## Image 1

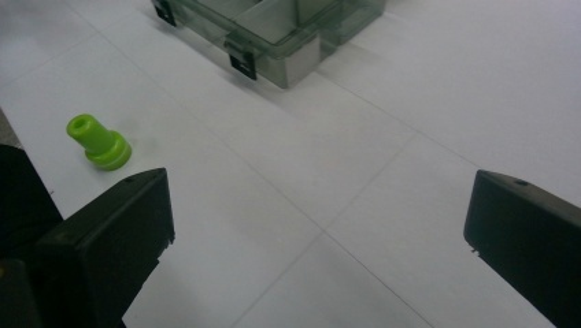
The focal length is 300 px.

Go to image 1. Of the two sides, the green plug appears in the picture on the left.
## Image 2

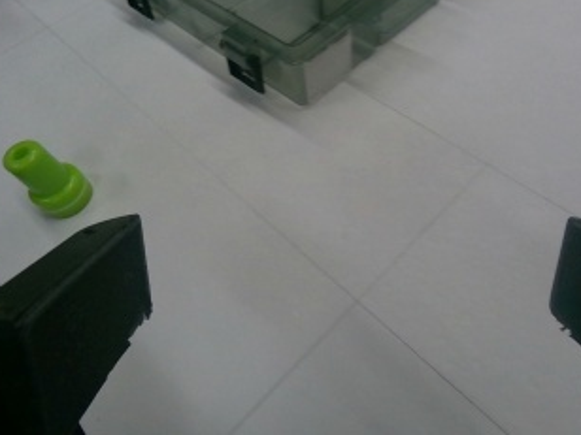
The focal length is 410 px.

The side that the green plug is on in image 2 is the left.
